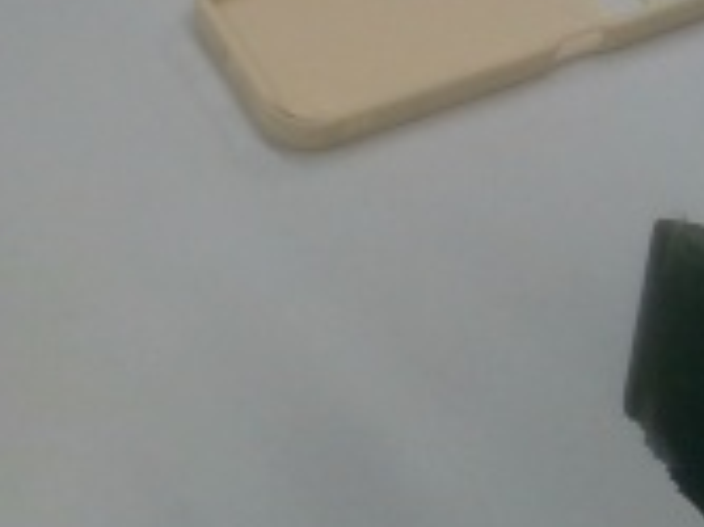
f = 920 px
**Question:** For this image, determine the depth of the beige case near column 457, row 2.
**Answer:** 30.5 centimeters

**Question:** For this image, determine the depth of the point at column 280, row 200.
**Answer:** 25.2 centimeters

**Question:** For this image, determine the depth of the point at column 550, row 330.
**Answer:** 23.4 centimeters

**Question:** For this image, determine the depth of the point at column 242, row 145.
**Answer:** 26.3 centimeters

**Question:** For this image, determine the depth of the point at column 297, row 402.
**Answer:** 21.7 centimeters

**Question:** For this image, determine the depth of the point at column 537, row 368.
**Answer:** 22.7 centimeters

